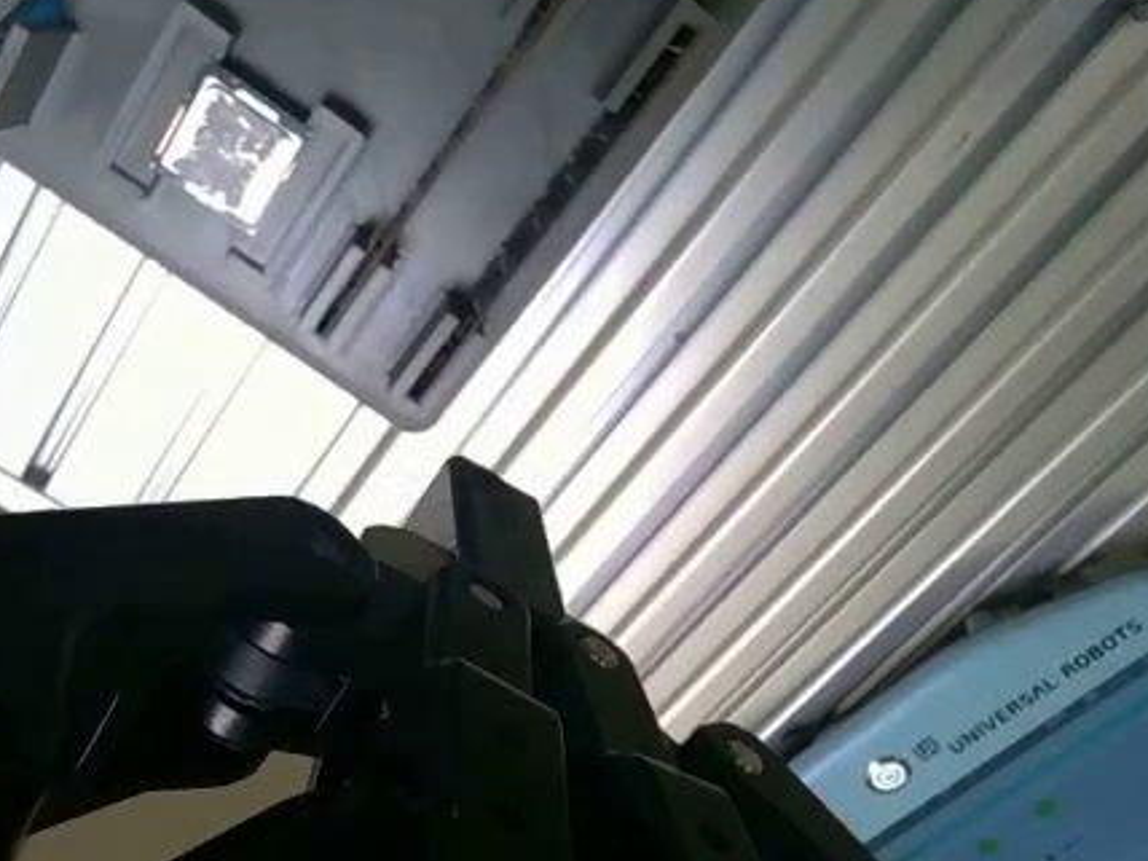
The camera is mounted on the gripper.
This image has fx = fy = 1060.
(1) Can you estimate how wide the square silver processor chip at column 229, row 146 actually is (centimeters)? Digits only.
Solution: 3.6
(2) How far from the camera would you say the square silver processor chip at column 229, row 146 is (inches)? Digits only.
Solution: 12.5
